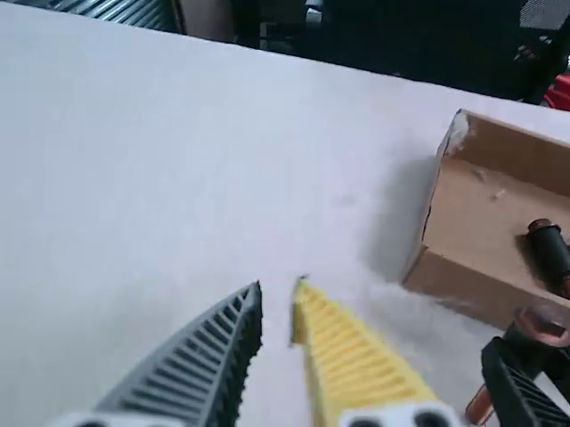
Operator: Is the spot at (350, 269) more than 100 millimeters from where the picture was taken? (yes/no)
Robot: Yes.
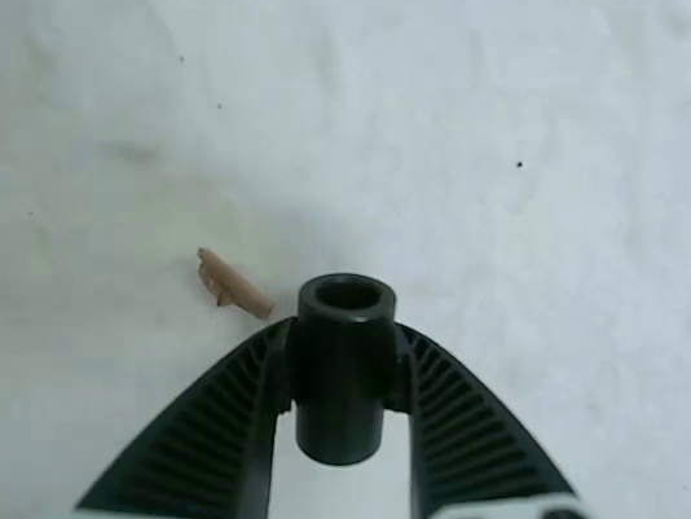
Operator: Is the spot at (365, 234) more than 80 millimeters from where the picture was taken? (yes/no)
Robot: Yes.
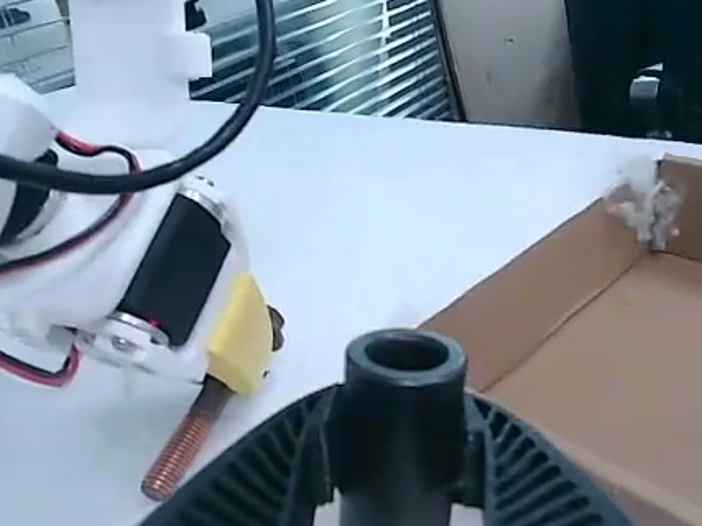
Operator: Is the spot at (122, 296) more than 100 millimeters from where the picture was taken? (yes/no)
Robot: Yes.
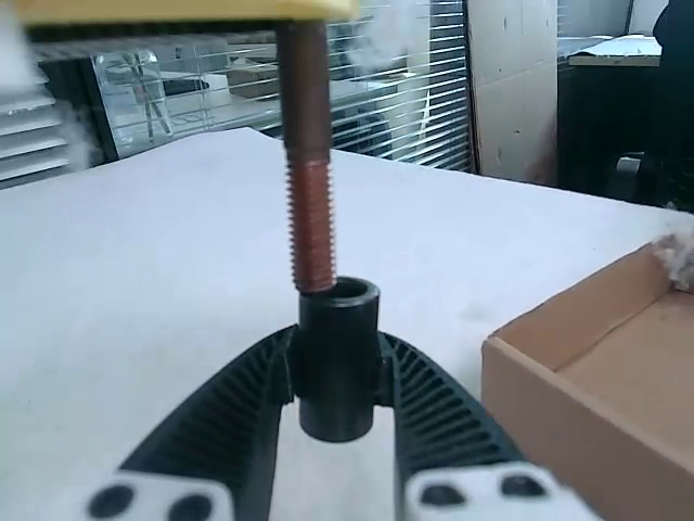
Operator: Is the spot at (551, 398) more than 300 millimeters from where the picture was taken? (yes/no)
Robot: No.
